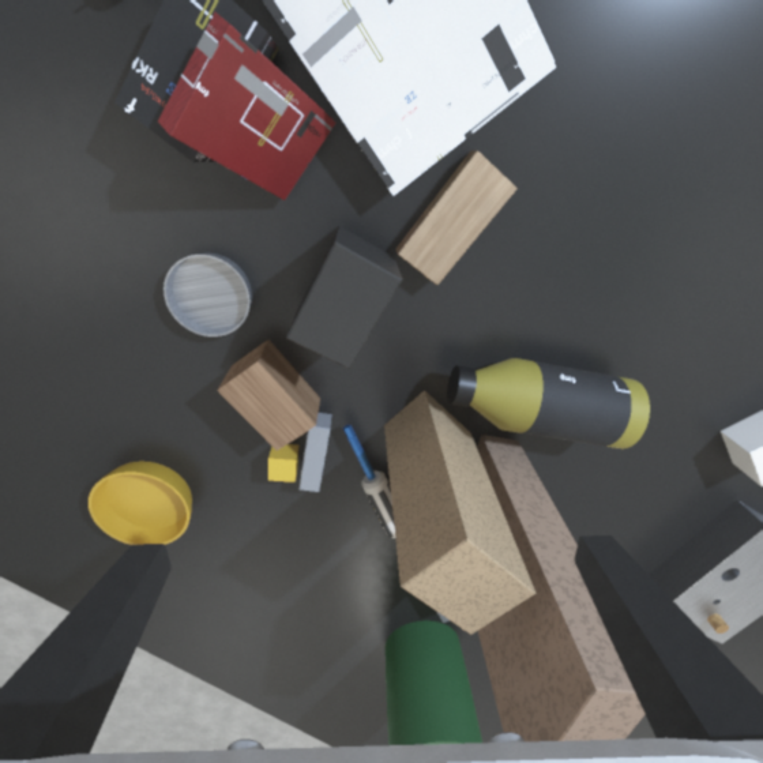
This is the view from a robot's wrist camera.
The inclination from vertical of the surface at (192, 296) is 90 deg.
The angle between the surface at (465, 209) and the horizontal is 0 deg.
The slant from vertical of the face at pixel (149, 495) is 90 deg.
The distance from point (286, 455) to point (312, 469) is 2.5 centimetres.
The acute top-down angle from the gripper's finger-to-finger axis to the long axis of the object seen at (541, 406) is 12 deg.
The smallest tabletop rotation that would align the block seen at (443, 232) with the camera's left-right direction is 52 deg.
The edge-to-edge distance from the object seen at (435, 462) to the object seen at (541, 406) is 1.3 centimetres.
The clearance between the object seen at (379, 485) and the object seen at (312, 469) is 1.1 centimetres.
